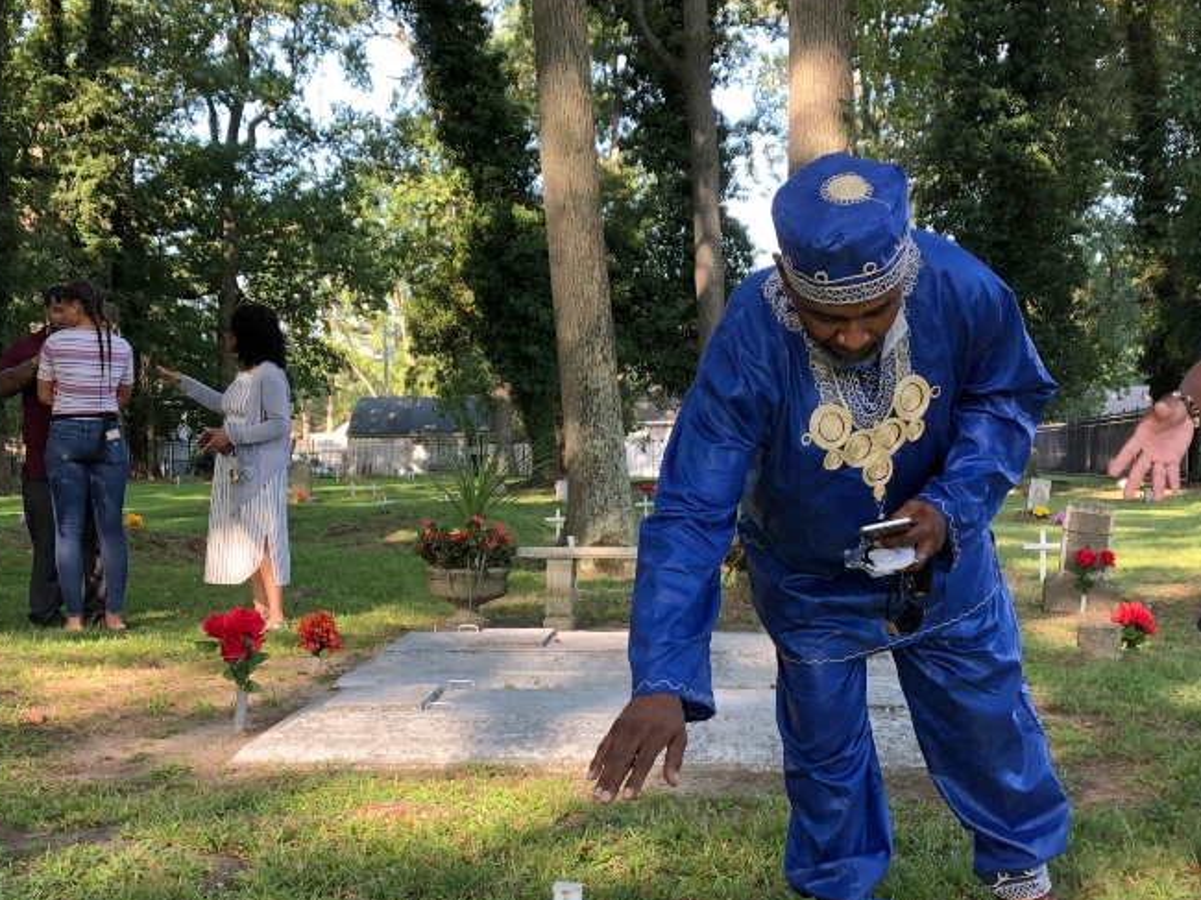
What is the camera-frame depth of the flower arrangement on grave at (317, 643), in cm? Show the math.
Opposite edges: (300, 619), (325, 667)
Actual size across the view ≈ 24.9 cm
Size in pixels = sqrt((325 - 300)^2 + (667 - 619)^2) = 54 px
Focal length ≈ 1270 px
Depth = focal length * actual size / size in pixels = 1270 * 24.9 / 54 = 585.6 cm
